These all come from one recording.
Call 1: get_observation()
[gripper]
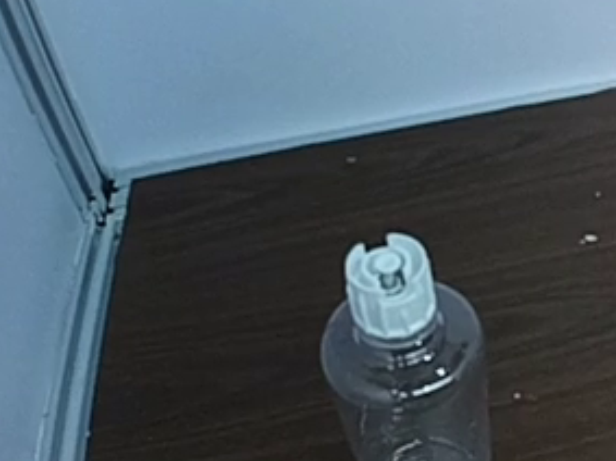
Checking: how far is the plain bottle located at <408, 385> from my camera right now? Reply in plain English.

Around 27.6 centimeters.

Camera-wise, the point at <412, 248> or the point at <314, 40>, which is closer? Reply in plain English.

It's the point at <412, 248>.

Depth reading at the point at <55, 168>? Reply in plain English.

It's 64.3 centimeters away.

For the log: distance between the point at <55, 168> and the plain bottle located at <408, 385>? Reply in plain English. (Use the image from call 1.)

I'd say 46.9 centimeters.

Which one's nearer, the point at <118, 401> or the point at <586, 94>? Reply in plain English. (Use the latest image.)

It looks like the point at <118, 401> is nearer.

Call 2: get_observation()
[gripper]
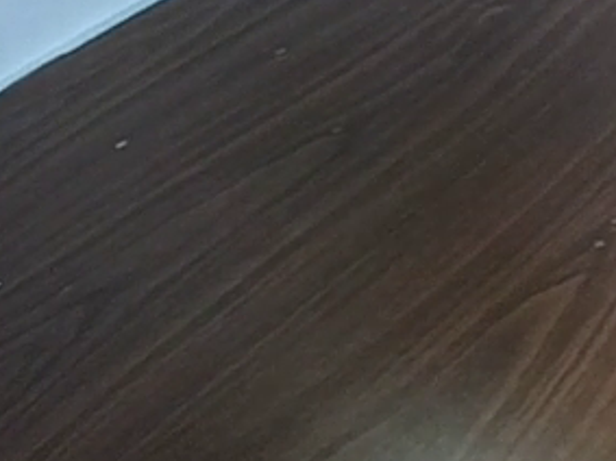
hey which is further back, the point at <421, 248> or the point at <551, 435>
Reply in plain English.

It's the point at <421, 248>.

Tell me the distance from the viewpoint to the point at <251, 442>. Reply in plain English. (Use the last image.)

Maybe 36.7 centimeters.

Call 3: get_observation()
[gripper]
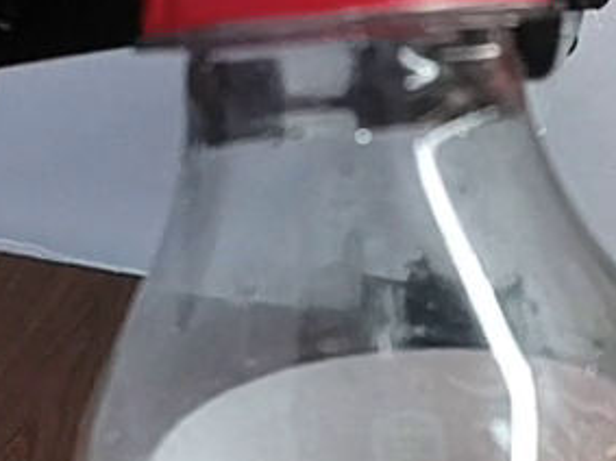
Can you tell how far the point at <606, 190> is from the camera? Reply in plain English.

The camera is 73.7 centimeters from the point at <606, 190>.

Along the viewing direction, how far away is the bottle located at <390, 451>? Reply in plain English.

The camera is 5.3 centimeters from the bottle located at <390, 451>.

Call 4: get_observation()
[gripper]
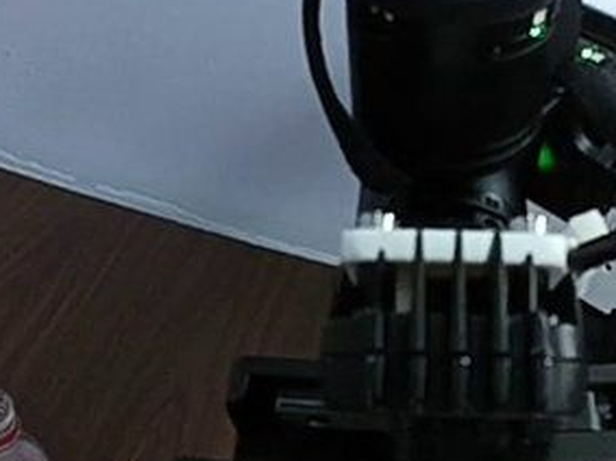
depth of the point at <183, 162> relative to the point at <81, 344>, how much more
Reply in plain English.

Looks like 21.8 centimeters.

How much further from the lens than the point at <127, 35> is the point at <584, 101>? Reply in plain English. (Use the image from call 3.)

That's about 56.9 centimeters.

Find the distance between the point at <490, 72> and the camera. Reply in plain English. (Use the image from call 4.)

Maybe 16.5 centimeters.

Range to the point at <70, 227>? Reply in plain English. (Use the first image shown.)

Around 65.3 centimeters.

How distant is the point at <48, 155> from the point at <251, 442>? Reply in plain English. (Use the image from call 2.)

That's roughly 26.7 centimeters.

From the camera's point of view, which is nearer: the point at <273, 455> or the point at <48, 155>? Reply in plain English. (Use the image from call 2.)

Closer: the point at <273, 455>

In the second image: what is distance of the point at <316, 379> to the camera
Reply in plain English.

That's 38.5 centimeters.

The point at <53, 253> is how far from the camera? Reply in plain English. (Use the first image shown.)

Around 60.6 centimeters.

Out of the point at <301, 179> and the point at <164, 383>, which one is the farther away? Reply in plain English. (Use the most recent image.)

the point at <301, 179>

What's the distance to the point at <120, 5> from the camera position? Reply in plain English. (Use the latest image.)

Approximately 75.1 centimeters.

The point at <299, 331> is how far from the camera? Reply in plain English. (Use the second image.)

Around 40.4 centimeters.

